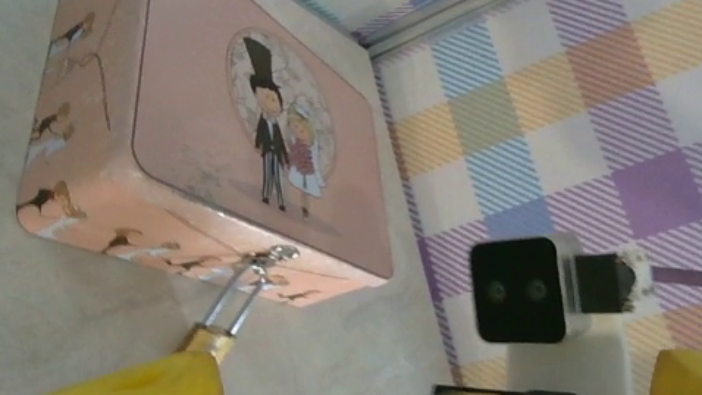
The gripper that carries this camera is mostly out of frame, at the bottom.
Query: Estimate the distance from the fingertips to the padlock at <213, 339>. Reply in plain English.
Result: Looks like 29.7 cm.
